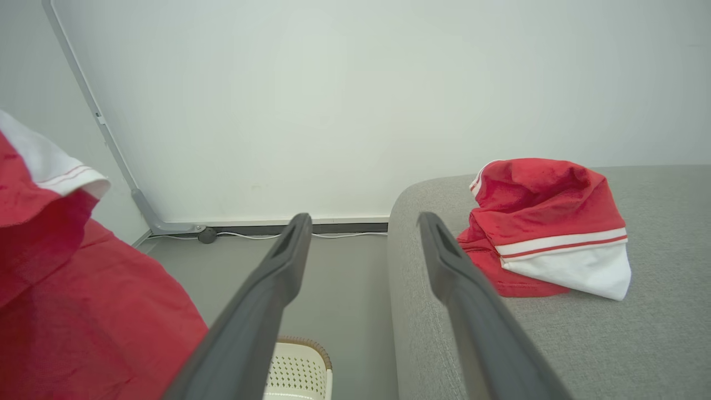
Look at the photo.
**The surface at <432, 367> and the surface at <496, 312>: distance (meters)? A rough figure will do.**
0.26 m

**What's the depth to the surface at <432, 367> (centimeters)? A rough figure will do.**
28 cm

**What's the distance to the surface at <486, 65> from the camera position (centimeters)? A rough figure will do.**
67 cm

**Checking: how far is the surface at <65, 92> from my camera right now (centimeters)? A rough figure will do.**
70 cm

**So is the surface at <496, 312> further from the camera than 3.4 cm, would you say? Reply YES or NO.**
YES

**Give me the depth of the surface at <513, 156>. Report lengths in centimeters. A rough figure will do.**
78 cm

